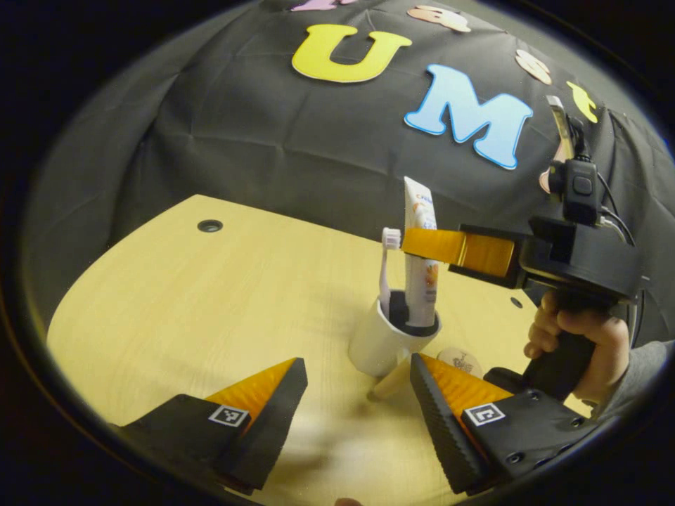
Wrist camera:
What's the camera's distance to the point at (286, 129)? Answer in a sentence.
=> Relative to the camera, the point at (286, 129) sits at a depth of 52.3 centimetres.
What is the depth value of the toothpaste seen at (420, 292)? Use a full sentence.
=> The distance between the camera and the toothpaste seen at (420, 292) comes out to 19.6 centimetres.
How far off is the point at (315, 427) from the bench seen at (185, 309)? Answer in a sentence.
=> Measured point to point, the bench seen at (185, 309) and the point at (315, 427) are 22.8 centimetres apart.
